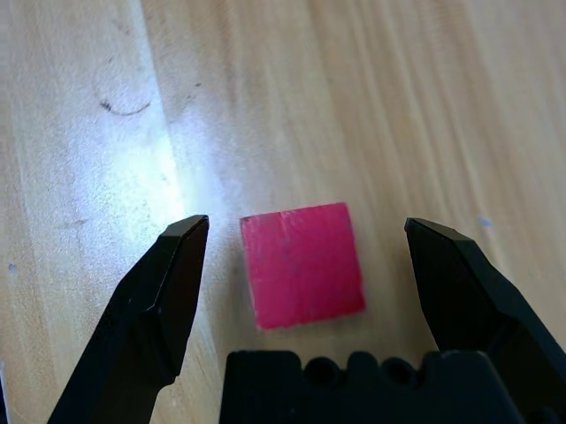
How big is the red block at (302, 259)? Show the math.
Physical span ≈ 4.0 cm
Edge pixels: (294, 211), (312, 320)
Span in pixels = √((312 - 294)² + (320 - 211)²) = 110 px
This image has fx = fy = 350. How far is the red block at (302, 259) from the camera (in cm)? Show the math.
Distance from the camera = focal length · physical span / span in pixels = 350 · 4.0 / 110 = 12.7 cm
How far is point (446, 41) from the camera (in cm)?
18.1
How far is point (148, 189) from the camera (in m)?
0.160
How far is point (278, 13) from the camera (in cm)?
17.7
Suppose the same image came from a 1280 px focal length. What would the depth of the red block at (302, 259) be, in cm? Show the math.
Distance from the camera = focal length · physical span / span in pixels = 1280 · 4.0 / 110 = 46.5 cm
